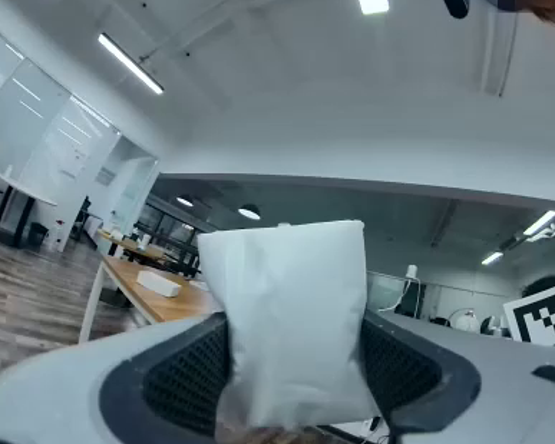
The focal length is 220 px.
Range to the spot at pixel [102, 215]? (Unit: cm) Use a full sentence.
From the lens, the spot at pixel [102, 215] is about 511.3 cm away.
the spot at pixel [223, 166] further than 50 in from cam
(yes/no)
Yes.
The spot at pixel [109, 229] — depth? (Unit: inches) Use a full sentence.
In this image, the depth of the spot at pixel [109, 229] is roughly 90.4 in.
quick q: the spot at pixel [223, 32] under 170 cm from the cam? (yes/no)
No.
